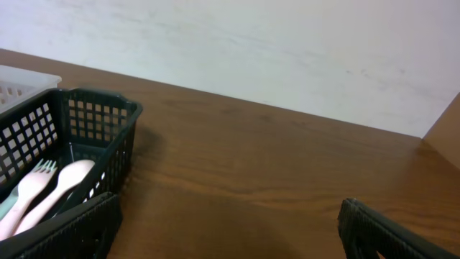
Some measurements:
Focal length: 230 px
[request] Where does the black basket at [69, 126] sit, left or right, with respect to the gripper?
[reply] Left, as far as I can tell.
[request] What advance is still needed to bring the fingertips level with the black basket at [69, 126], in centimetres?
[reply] Close to 23.0 centimetres.
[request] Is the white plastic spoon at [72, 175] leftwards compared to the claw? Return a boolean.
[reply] True
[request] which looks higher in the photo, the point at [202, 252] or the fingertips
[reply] The fingertips are higher in the photo.
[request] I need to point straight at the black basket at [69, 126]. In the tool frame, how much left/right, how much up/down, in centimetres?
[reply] The alignment correction needed for the black basket at [69, 126] in gripper coordinates is 22.9 centimetres to the left and 6.4 centimetres down.
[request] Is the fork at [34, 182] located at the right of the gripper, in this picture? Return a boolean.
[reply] False
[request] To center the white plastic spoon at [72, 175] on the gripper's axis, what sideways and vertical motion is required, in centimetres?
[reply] Go 19.1 centimetres to the left and 9.9 centimetres down.
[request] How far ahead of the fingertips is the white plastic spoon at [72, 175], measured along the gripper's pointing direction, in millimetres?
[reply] I'd say 161 millimetres.
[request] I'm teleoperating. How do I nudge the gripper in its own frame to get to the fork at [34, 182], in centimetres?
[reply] In the end effector's own frame, reaching the fork at [34, 182] takes a move of 21.9 centimetres to the left, 9.2 centimetres down and 13.7 centimetres forward.
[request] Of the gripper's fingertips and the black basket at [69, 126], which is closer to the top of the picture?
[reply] The black basket at [69, 126] is closer to the top edge than the gripper's fingertips.
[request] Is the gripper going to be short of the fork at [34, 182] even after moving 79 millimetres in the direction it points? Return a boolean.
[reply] True
